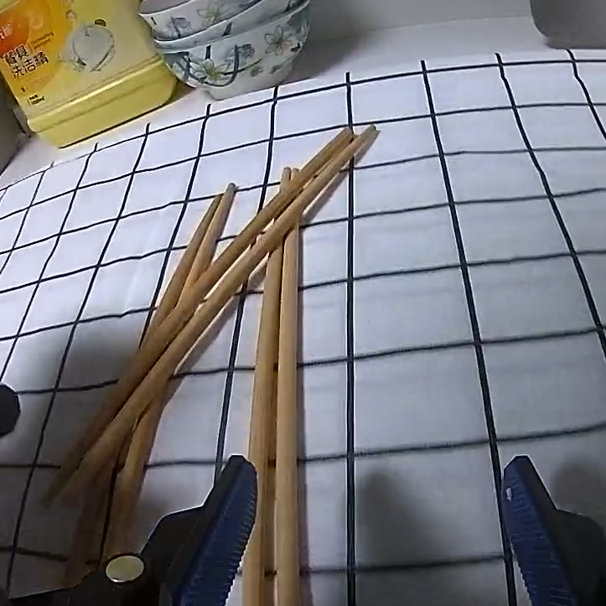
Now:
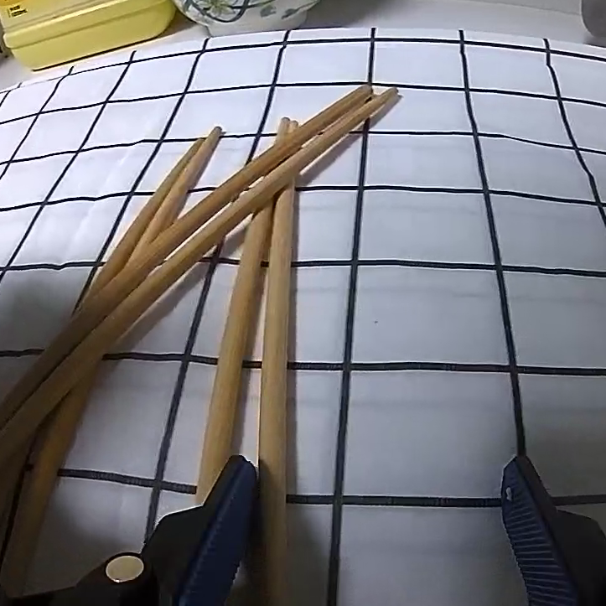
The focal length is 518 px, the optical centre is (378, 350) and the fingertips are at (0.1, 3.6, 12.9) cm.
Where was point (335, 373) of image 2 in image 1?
[342, 375]
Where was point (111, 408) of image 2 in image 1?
[179, 416]
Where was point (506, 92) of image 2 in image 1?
[467, 111]
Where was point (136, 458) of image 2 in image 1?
[203, 452]
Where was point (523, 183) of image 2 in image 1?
[484, 190]
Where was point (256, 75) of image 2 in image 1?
[255, 133]
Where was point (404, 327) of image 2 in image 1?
[391, 325]
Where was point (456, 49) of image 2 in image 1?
[420, 79]
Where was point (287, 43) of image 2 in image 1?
[276, 99]
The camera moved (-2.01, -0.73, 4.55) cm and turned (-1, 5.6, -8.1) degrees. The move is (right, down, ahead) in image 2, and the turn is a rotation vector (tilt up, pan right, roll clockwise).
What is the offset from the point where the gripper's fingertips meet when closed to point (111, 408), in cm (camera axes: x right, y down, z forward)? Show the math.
Match in image 1: (179, 416)
Lens distortion: too large to triangulate
Estimated depth ≈ 13.5 cm
Right of the camera ≈ -7.8 cm
Down from the camera ≈ 1.7 cm
From the fingertips = (right, down, depth) - fingertips = (-7.8, 1.7, 13.5) - (0.1, 3.6, 12.9) = (-7.9, -1.9, 0.6) cm
Between the fingers? no
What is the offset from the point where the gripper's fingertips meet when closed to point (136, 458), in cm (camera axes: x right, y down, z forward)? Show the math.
Match in image 1: (203, 452)
Lens distortion: too large to triangulate
Estimated depth ≈ 12.7 cm
Right of the camera ≈ -6.6 cm
Down from the camera ≈ 2.9 cm
From the fingertips = (right, down, depth) - fingertips = (-6.6, 2.9, 12.7) - (0.1, 3.6, 12.9) = (-6.7, -0.7, -0.2) cm
Between the fingers? no
